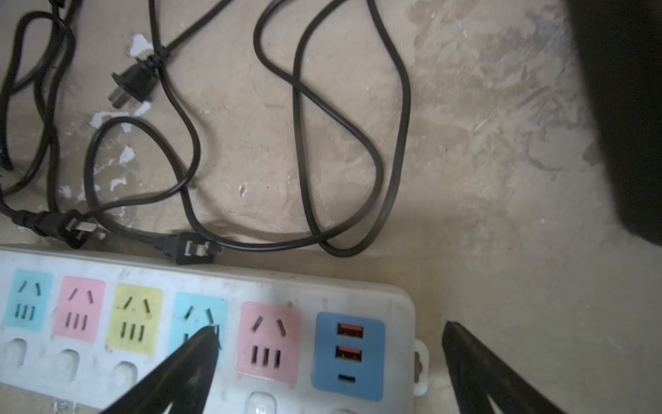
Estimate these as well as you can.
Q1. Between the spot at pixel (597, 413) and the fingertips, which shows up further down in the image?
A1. The spot at pixel (597, 413)

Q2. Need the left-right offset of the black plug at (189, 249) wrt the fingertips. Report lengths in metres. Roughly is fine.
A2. Left by 0.09 metres

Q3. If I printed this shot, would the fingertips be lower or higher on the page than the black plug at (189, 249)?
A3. Lower

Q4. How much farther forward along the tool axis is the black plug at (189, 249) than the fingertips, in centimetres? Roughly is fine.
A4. 6 centimetres

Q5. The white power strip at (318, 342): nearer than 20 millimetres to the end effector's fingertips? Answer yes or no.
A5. No

